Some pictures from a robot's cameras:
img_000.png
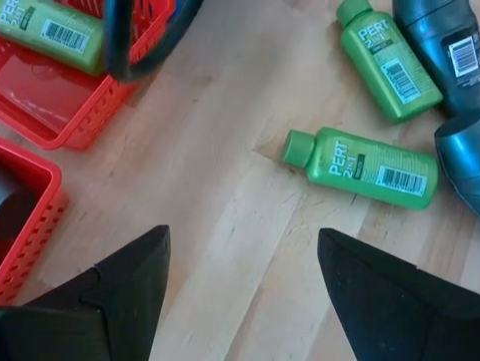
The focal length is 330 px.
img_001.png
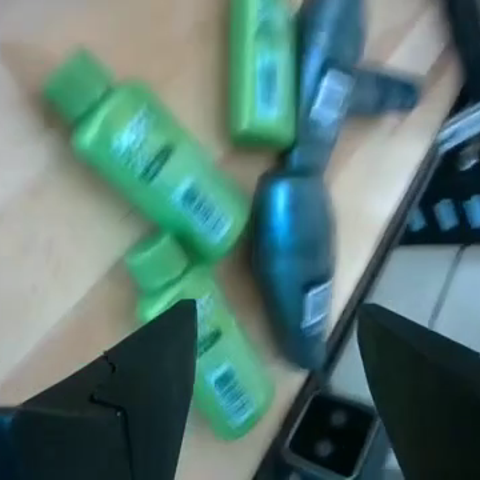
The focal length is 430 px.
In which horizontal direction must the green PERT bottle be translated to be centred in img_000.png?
Left
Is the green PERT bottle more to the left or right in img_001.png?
Left
